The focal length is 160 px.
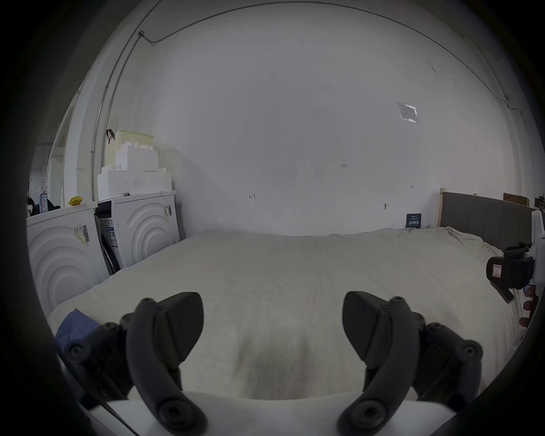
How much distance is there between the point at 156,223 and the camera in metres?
0.881

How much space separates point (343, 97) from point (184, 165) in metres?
1.343

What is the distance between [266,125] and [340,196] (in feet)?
2.348

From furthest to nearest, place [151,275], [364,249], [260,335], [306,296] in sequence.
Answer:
[364,249] > [151,275] > [306,296] > [260,335]

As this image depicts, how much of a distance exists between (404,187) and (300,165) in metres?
0.846

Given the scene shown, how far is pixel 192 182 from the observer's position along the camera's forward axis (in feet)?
3.828

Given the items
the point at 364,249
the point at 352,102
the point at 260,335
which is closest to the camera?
the point at 260,335

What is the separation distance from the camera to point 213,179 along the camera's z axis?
114.0 cm

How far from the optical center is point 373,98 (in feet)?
2.809

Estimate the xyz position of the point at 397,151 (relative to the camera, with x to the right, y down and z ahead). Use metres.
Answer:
(0.949, -0.510, 0.918)

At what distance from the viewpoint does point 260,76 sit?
0.936m

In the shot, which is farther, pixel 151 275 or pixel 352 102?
pixel 352 102

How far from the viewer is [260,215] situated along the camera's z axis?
1142 mm

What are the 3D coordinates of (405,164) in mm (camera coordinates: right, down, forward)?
(1030, -422, 924)

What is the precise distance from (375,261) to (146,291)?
0.874 meters

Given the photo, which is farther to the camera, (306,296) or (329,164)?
(329,164)

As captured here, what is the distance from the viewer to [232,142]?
1.067 m

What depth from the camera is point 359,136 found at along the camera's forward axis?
945 millimetres

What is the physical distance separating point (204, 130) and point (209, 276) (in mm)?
1099

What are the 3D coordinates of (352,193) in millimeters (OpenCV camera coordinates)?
(560, -176, 1030)

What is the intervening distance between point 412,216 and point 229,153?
4.981ft

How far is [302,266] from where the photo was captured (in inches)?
23.82
